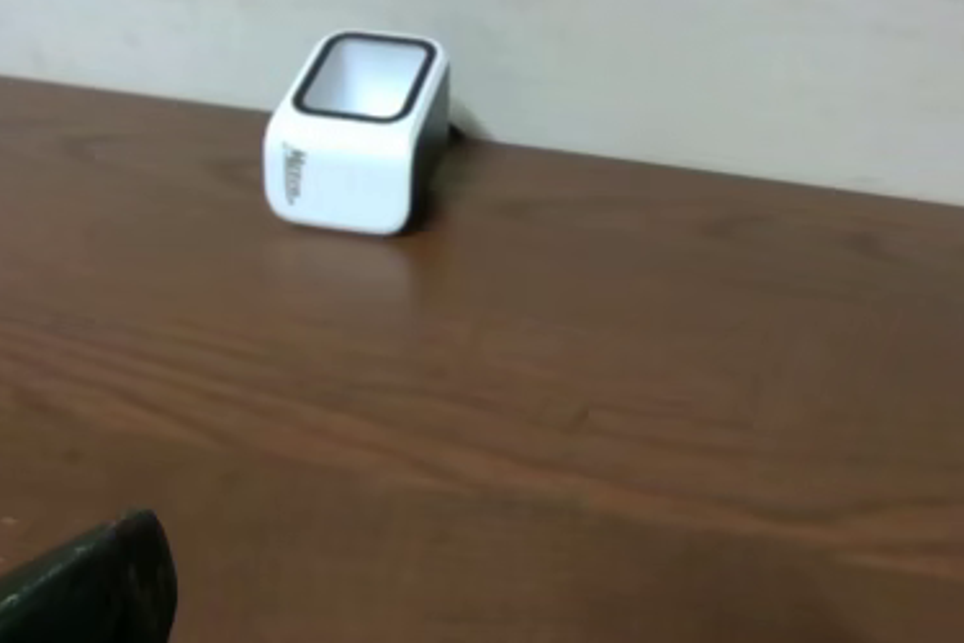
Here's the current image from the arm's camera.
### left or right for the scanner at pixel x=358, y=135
Left.

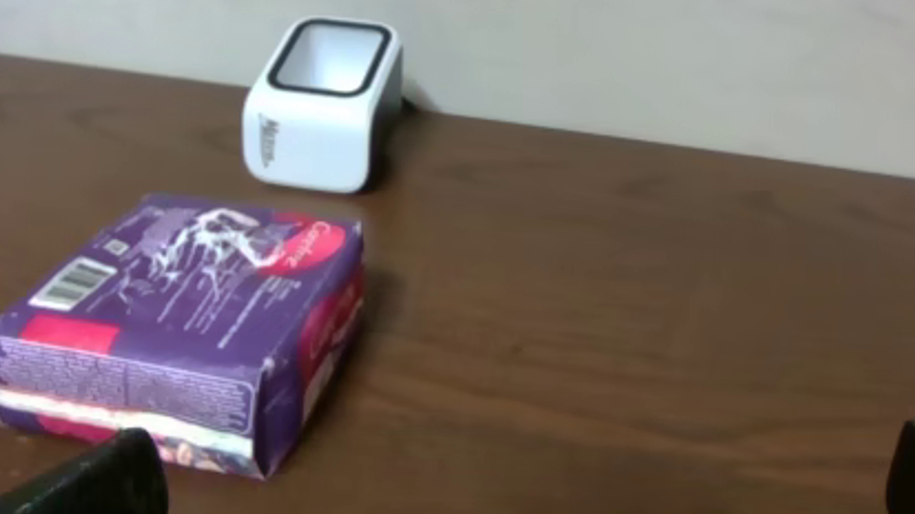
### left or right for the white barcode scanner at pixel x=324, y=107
Left.

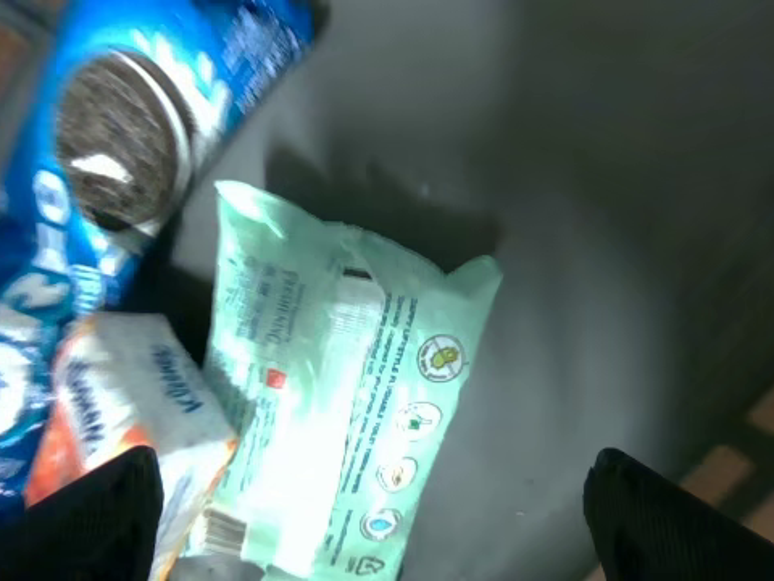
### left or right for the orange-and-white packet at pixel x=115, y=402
Left.

